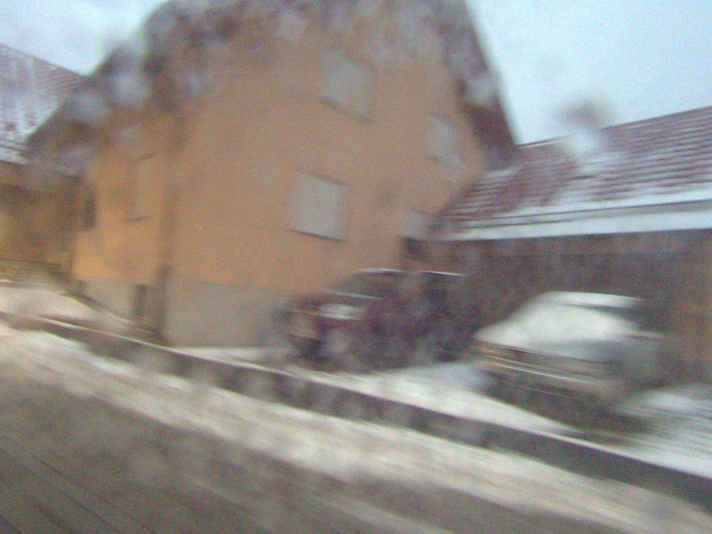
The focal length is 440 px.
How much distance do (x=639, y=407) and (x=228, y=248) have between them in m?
6.70

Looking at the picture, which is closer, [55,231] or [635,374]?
[635,374]

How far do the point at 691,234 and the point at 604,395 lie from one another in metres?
4.01

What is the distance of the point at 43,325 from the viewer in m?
7.12

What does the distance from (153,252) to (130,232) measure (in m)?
1.38

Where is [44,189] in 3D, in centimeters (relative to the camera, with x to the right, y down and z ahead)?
(-914, -217, 1277)

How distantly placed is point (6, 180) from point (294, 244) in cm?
940

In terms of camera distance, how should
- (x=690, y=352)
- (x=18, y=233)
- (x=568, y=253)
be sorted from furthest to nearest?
(x=18, y=233), (x=568, y=253), (x=690, y=352)

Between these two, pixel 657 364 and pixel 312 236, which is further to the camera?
pixel 312 236

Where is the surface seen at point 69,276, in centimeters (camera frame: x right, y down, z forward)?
(-754, 23, 1141)

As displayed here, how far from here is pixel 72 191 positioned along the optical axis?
498 inches

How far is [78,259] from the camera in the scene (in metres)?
11.3

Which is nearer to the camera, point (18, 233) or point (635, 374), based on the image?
point (635, 374)

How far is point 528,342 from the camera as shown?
19.0 ft

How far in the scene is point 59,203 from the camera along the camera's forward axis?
13.0 meters

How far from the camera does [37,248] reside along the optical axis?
12.8 meters

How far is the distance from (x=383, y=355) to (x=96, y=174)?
29.4 ft

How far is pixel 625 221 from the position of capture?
27.2 feet

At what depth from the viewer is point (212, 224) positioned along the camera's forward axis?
290 inches

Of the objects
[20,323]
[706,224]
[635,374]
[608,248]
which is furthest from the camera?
[608,248]

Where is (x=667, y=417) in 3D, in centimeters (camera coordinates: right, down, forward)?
(412, 192, 584)

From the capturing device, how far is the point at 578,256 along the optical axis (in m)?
9.74

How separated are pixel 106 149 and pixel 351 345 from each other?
8.34 m
